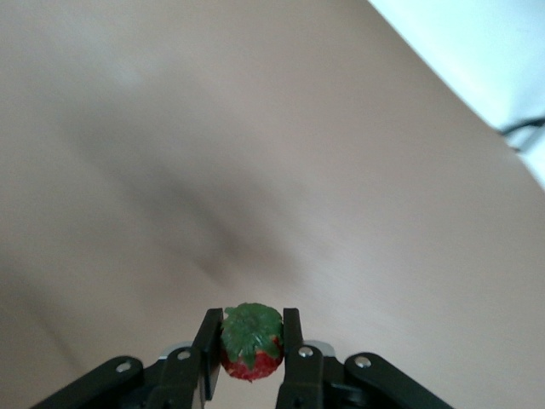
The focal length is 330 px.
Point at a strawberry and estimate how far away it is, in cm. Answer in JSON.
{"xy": [252, 345], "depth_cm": 13.3}
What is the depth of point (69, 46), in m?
0.247
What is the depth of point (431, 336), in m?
0.249
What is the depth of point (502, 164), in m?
0.253
